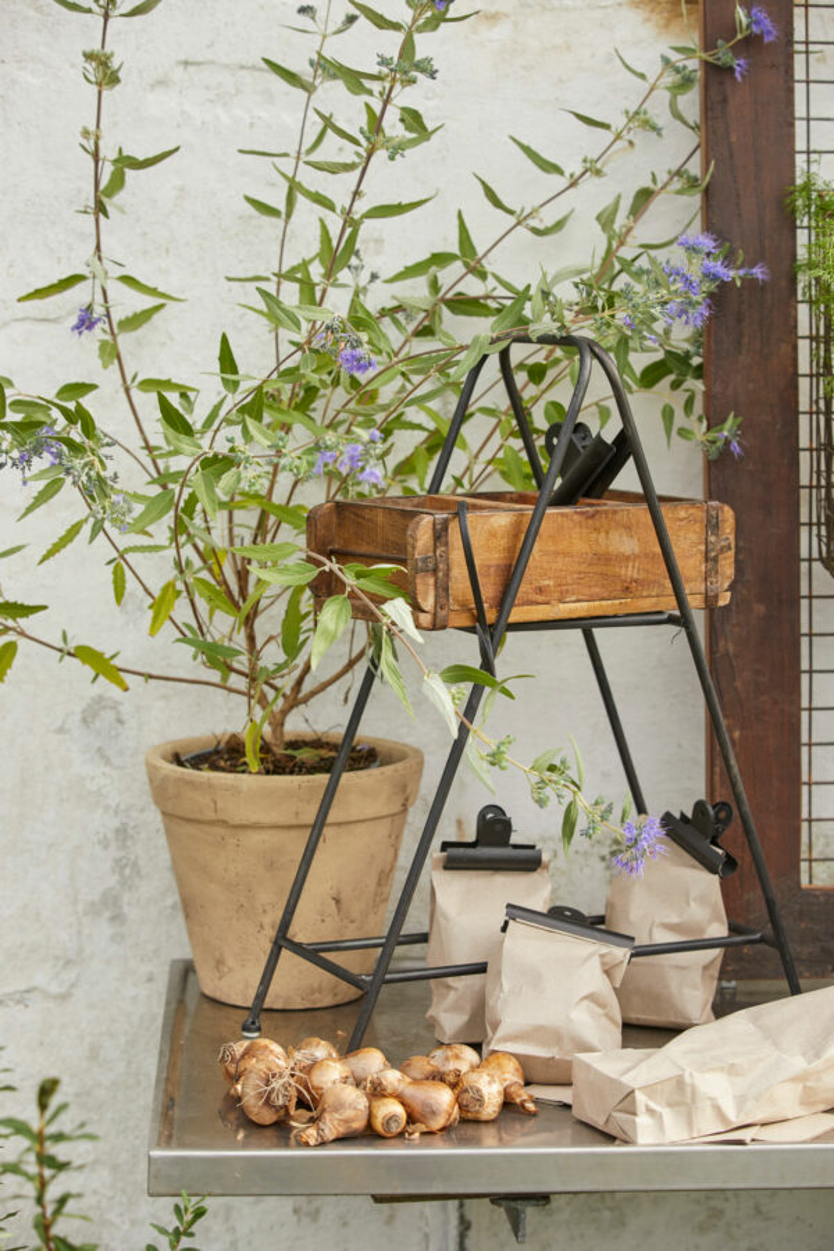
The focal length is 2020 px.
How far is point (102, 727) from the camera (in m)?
1.51
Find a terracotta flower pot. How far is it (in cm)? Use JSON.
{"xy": [266, 858], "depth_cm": 133.5}
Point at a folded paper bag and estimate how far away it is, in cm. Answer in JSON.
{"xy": [669, 920], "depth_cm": 130.0}
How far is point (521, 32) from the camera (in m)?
1.50
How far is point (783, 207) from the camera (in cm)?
143.8
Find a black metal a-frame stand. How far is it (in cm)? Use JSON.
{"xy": [488, 641], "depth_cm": 118.9}
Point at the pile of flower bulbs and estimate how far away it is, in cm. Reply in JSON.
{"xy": [370, 1089], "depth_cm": 116.9}
